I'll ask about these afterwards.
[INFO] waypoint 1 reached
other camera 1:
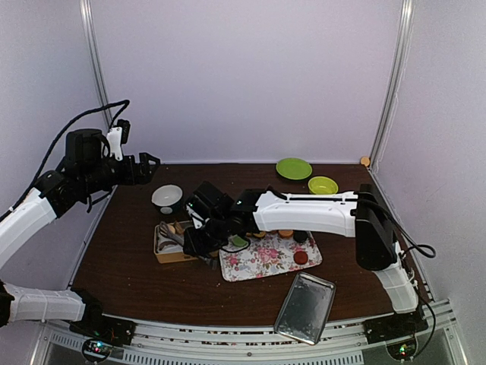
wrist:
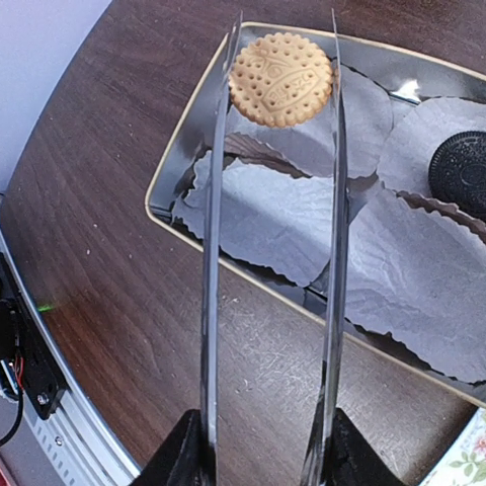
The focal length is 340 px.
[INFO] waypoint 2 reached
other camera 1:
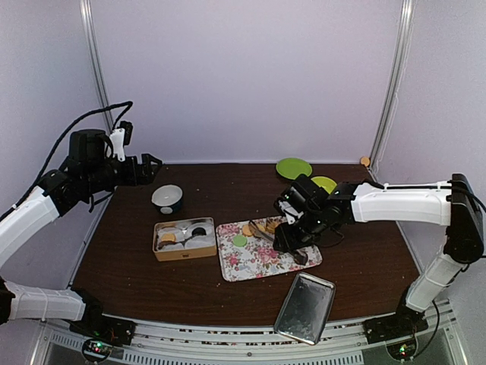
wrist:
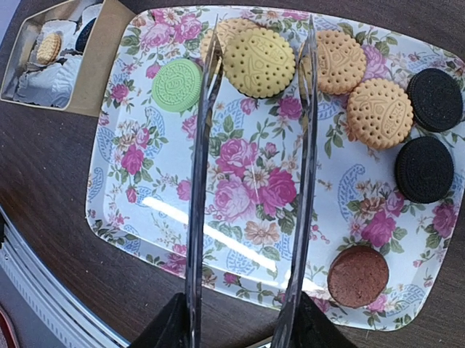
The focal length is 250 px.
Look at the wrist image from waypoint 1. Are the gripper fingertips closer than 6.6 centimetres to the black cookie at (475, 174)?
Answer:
no
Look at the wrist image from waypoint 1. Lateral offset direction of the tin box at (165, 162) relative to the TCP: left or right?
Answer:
left
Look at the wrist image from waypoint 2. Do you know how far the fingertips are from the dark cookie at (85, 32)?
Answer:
28.4 centimetres
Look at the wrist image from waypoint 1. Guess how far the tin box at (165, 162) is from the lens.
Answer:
16.8 centimetres
